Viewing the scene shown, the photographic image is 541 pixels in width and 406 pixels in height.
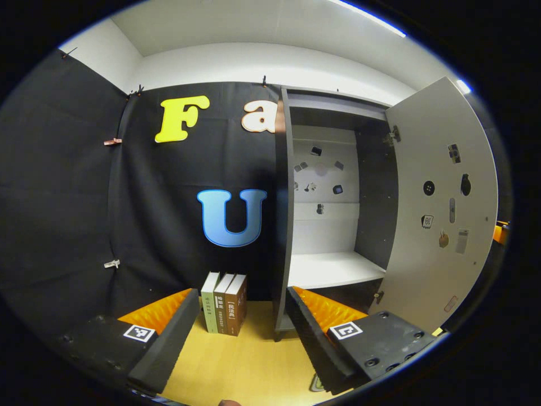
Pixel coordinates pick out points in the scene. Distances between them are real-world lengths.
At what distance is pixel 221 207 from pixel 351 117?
72.1 cm

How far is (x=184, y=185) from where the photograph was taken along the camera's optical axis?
0.80 metres

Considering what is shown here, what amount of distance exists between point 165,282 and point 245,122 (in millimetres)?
1085

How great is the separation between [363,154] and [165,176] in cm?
93.8

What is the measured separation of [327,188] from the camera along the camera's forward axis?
76.2cm

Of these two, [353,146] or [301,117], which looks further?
[353,146]

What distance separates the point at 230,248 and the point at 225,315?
404 mm

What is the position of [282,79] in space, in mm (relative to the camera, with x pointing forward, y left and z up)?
(887, -115, 874)

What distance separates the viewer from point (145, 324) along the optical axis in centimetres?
6.7

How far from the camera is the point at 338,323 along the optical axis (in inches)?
3.32

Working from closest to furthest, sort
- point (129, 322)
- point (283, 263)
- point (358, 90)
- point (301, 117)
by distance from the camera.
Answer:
point (129, 322), point (283, 263), point (301, 117), point (358, 90)

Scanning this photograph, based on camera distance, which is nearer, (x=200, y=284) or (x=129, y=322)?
(x=129, y=322)

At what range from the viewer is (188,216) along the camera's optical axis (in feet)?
2.64

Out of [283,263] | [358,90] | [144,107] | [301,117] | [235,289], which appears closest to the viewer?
[283,263]

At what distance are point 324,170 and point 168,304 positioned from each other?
2.539ft

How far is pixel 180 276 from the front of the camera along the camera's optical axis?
0.80 metres

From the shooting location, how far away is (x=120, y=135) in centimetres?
65.3

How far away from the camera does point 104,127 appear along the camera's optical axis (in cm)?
53.0

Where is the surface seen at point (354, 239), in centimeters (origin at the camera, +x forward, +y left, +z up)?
(76.8, -39.8, -18.8)

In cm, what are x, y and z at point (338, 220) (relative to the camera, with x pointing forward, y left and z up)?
(75.8, -30.4, -8.7)

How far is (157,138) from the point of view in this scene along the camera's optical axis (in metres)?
0.74

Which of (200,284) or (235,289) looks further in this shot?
(200,284)

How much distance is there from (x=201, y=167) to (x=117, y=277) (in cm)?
81.2
